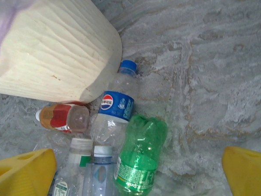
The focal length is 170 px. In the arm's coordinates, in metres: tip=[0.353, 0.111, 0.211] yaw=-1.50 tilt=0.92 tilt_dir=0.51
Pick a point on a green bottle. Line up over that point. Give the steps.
Green bottle: at (139, 159)
Where the gripper would land: (201, 154)
Error right in the picture ≈ -0.073 m
Error up in the picture ≈ -0.004 m
Picture right, in the arm's axes = (cos(yaw), sin(yaw)) = (cos(-1.50), sin(-1.50)) = (0.071, -0.997)
Picture up, in the arm's axes = (-sin(yaw), cos(yaw)) = (0.997, 0.071)
Move = error right × picture right + error up × picture up = -0.073 × (0.071, -0.997) + (-0.004) × (0.997, 0.071) = (-0.009, 0.072) m
Target = tip + move = (0.353, 0.111) + (-0.009, 0.072) = (0.344, 0.183) m
Distance to move = √((-0.009)² + 0.072²) = 0.073 m
Lined up to begin with (within 0.02 m)? 0.073 ≥ 0.02, so no
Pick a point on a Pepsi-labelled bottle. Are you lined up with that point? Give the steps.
Pepsi-labelled bottle: at (114, 111)
Where the gripper would land: (201, 154)
Error right in the picture ≈ -0.115 m
Error up in the picture ≈ 0.069 m
Picture right, in the arm's axes = (cos(yaw), sin(yaw)) = (cos(-1.50), sin(-1.50)) = (0.071, -0.997)
Picture up, in the arm's axes = (-sin(yaw), cos(yaw)) = (0.997, 0.071)
Move = error right × picture right + error up × picture up = -0.115 × (0.071, -0.997) + 0.069 × (0.997, 0.071) = (0.061, 0.120) m
Target = tip + move = (0.353, 0.111) + (0.061, 0.120) = (0.414, 0.231) m
Distance to move = √(0.061² + 0.120²) = 0.135 m
Lined up (within 0.02 m)? 0.135 ≥ 0.02, so no
